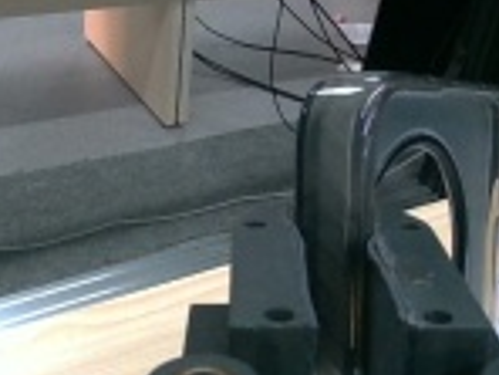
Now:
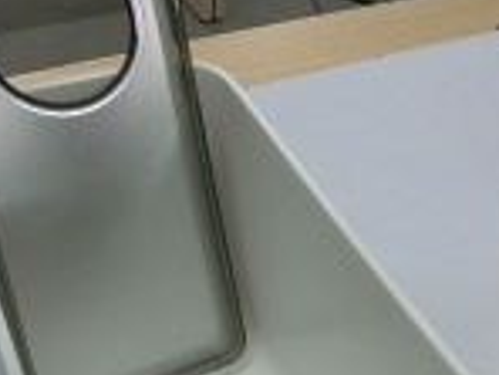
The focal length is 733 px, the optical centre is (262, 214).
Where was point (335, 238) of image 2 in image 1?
out of view
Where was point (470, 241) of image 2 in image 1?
out of view
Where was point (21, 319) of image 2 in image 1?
out of view
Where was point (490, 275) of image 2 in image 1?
out of view
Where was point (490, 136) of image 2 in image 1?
out of view
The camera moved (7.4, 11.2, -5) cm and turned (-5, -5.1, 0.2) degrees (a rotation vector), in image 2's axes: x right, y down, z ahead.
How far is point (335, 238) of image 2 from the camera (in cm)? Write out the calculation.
Same point in image 1: out of view, so can't triangulate
Estimated depth ≈ 20.3 cm
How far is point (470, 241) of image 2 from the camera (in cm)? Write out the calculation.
Same point in image 1: out of view, so can't triangulate
Estimated depth ≈ 33.9 cm
